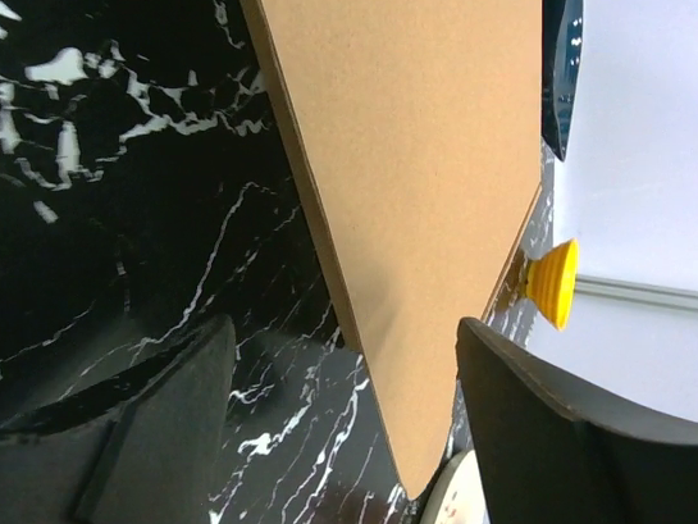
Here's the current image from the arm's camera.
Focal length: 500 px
<question>Is the point at x=386, y=262 set back farther from the camera than the point at x=565, y=205? (yes/no)</question>
<answer>no</answer>
<question>What's the depth of the point at x=59, y=425 in this frame? Reply in plain English.</question>
<answer>The depth of the point at x=59, y=425 is 0.073 m.</answer>
<question>Which one is farther, camera-wise: the point at x=493, y=281 or the point at x=387, y=27? Reply in plain English.</question>
<answer>Between the point at x=493, y=281 and the point at x=387, y=27, the more distant from the lens is the point at x=493, y=281.</answer>
<question>I want to know how far the point at x=441, y=475 is from the camera. Reply in plain English.</question>
<answer>In this image, the depth of the point at x=441, y=475 is roughly 0.451 m.</answer>
<question>please estimate depth for the point at x=243, y=384
Reply in plain English.</question>
<answer>From the viewpoint of this photo, the point at x=243, y=384 is 0.202 m away.</answer>
<question>Find the distance between the point at x=441, y=475 and the point at x=386, y=262. Reply in plain English.</question>
<answer>Measured point to point, the point at x=441, y=475 and the point at x=386, y=262 are 0.359 m apart.</answer>
